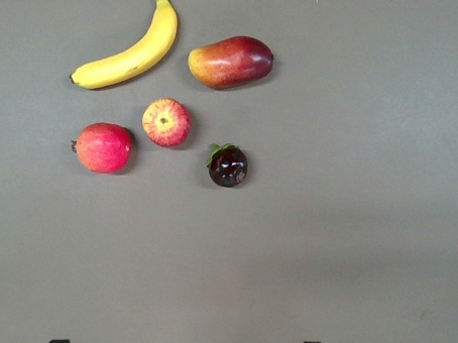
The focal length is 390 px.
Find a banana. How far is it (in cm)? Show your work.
Position in the image: (128, 53)
Edge pixels: (93, 89), (174, 8)
Apparent size = sqrt((174 - 93)^2 + (89 - 8)^2) = 115 px
True size: about 16.8 cm
Depth = focal length * true size / apparent size = 390 * 16.8 / 115 = 57.0 cm
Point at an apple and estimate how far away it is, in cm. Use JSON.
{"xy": [165, 123], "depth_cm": 55.4}
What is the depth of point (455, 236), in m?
0.63
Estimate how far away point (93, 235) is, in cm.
64.6
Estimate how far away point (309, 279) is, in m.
0.65
